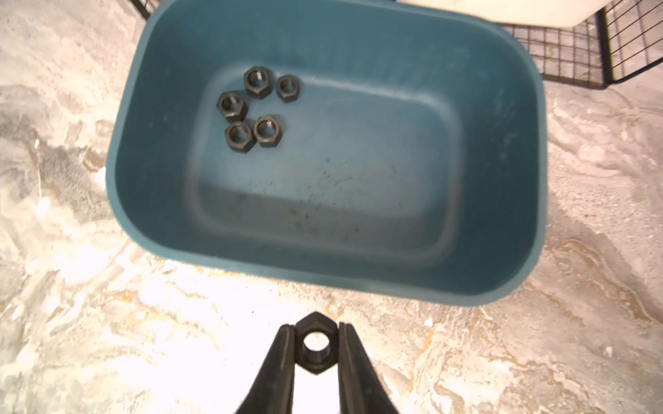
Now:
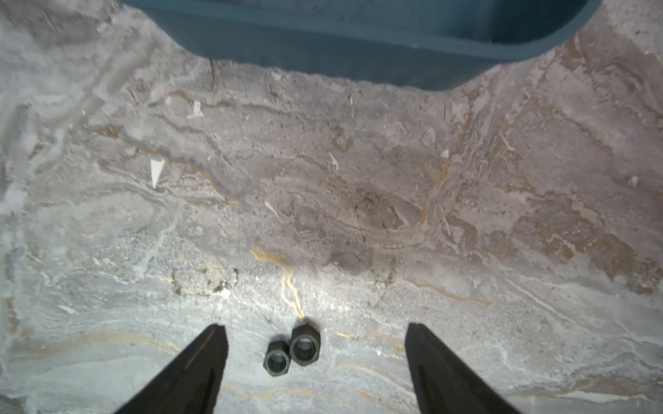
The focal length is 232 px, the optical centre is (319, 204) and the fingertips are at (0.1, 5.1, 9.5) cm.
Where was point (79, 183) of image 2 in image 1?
[89, 345]
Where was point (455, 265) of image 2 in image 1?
out of view
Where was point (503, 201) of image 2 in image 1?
[487, 371]
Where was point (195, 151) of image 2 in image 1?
[200, 316]
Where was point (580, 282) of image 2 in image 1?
out of view
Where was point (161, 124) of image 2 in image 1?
[172, 290]
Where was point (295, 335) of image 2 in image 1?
out of view
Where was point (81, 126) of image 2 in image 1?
[100, 291]
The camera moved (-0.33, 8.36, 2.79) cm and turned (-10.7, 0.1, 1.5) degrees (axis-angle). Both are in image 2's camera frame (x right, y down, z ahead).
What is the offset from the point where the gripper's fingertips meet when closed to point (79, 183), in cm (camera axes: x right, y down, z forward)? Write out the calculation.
In image 1: (89, 345)
Lens distortion: small, but non-square pixels can throw off triangulation
Depth: about 16.3 cm
Right of the camera = (x - centre x) * depth / focal length = (79 - 319) * 16.3 / 232 = -16.9 cm
Down from the camera = (y - centre y) * depth / focal length = (183 - 204) * 16.3 / 232 = -1.5 cm
From the fingertips = (right, down, depth) - fingertips = (-16.9, -1.5, 16.3) - (0.1, 5.1, 9.5) = (-17.0, -6.6, 6.8) cm
Between the fingers? no
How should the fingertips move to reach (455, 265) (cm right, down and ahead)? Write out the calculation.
In image 1: out of view, so can't triangulate
Depth: about 17.2 cm
Right of the camera: about 10.1 cm
Down from the camera: about 4.3 cm
From the fingertips = (right, down, depth) - fingertips = (10.1, 4.3, 17.2) - (0.1, 5.1, 9.5) = (10.0, -0.8, 7.7) cm
Between the fingers? no
